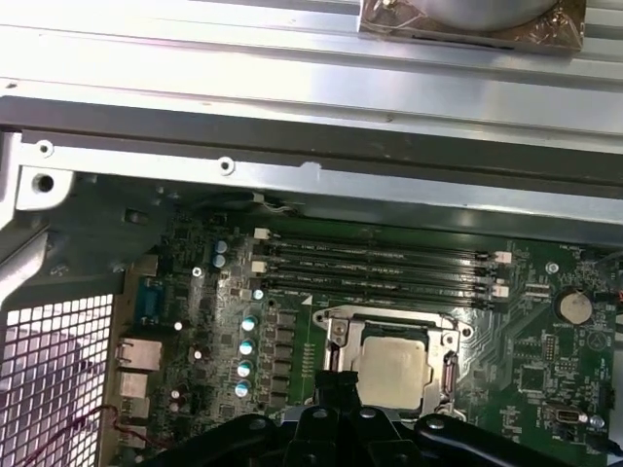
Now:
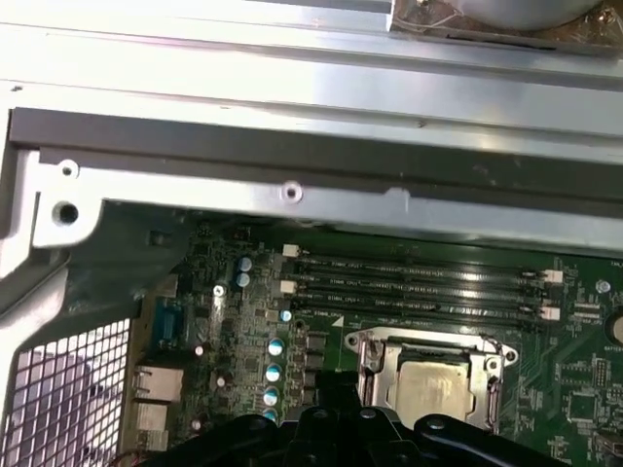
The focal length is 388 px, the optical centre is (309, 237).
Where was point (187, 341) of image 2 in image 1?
[167, 318]
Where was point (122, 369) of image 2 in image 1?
[105, 339]
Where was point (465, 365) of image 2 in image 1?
[424, 340]
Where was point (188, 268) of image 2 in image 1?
[169, 250]
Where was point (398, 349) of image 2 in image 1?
[362, 326]
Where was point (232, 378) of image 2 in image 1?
[209, 353]
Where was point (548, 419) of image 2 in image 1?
[501, 390]
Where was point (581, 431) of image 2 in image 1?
[531, 401]
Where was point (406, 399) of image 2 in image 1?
[369, 371]
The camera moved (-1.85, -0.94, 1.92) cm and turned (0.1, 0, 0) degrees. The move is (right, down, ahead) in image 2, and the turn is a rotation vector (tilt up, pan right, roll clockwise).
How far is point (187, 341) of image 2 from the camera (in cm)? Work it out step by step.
Match in image 1: (167, 318)
Lens distortion: small
With the camera's turn undone = (167, 318) rotated by (-0.1, 0, 0) degrees = (167, 319)
Parallax in y = 319 - 341 = -22 px
Pixels from centre = 319 - 237 = 82 px
Depth = (focal length * move down - pixels from centre * move ahead) / parallax = (388 * (-0.94) - 82 * 1.92) / (-22) = (-364.72 - 157.44) / (-22) = -522.16 / (-22) = 23.7 cm
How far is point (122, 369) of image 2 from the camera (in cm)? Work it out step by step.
Match in image 1: (105, 339)
Lens distortion: small
With the camera's turn undone = (105, 339) rotated by (-0.1, 0, 0) degrees = (105, 340)
Parallax in y = 340 - 369 = -29 px
Pixels from centre = 340 - 237 = 103 px
Depth = (focal length * move down - pixels from centre * move ahead) / parallax = (388 * (-0.94) - 103 * 1.92) / (-29) = (-364.72 - 197.76) / (-29) = -562.48 / (-29) = 19.4 cm
